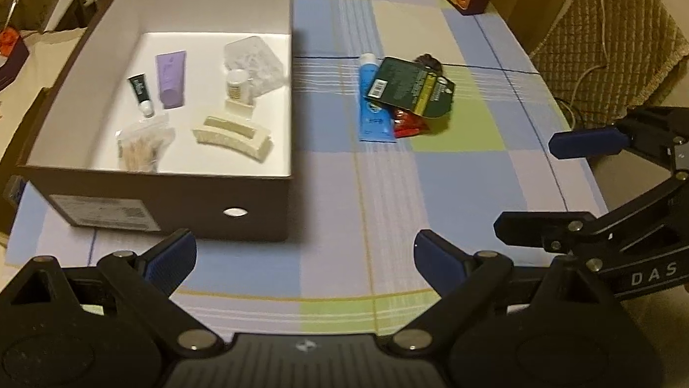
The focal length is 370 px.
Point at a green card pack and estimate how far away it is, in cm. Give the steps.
Location: (405, 84)
Edge pixels: (375, 75), (451, 100)
Size in pixels = √((451 - 375)² + (100 - 75)²) = 80 px
Physical size ≈ 10.0 cm
Depth = focal length × physical size / size in pixels = 370 × 10.0 / 80 = 46.2 cm
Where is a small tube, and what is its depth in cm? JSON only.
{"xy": [139, 82], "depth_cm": 40.9}
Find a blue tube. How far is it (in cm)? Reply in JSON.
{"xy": [375, 118], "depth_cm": 43.2}
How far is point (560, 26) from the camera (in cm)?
87.6
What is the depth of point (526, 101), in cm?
51.3
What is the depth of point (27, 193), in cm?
31.6
